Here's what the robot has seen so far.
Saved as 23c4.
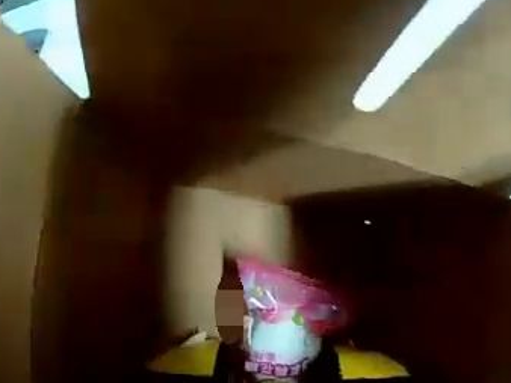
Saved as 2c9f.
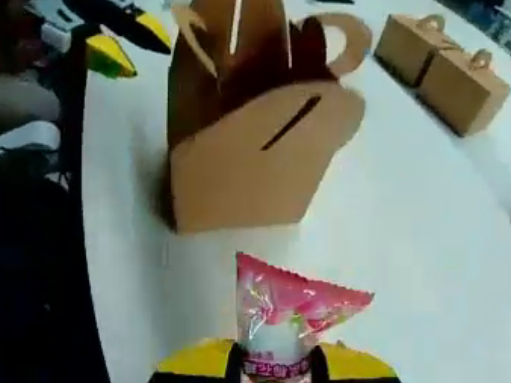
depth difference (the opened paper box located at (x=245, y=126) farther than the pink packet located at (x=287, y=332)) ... 5.7 cm.
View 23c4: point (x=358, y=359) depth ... 9.1 cm.
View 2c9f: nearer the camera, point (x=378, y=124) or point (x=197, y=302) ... Point (x=197, y=302).
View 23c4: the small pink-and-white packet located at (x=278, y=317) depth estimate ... 10.5 cm.
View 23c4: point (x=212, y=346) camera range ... 10.2 cm.
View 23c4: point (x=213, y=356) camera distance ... 9.5 cm.
